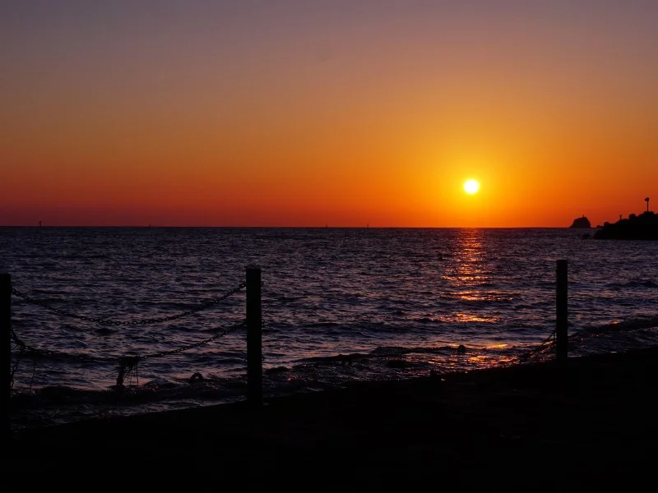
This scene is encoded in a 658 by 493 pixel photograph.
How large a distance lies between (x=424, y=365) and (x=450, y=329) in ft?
30.6

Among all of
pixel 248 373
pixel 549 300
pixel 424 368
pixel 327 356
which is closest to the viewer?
pixel 248 373

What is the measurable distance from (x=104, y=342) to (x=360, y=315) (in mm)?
11377

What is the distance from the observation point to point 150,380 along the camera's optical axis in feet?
48.4

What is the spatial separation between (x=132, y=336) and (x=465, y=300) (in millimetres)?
19475

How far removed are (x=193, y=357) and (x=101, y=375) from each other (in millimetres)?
2522

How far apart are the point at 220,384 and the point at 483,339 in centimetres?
1071

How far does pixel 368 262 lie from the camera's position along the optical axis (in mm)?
77062

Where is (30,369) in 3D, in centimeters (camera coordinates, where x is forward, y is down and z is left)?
(1583, 281, 682)

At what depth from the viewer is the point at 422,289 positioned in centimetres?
4328

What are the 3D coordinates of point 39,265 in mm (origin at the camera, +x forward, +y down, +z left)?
(67312, 1880, 28114)

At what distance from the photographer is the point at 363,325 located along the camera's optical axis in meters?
25.4

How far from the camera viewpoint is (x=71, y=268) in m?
63.8

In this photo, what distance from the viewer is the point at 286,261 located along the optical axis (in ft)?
255

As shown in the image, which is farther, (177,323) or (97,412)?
(177,323)

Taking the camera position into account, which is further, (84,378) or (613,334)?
(613,334)

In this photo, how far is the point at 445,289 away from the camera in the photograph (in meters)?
43.2

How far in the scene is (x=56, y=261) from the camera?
241 ft

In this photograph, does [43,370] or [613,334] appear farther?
[613,334]

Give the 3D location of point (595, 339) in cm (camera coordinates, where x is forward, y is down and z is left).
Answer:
(1873, 253, -722)

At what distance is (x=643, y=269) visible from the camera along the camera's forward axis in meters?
62.6

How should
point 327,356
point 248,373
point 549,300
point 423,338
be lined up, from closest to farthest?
point 248,373, point 327,356, point 423,338, point 549,300

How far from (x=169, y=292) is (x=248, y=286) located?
33.7 metres
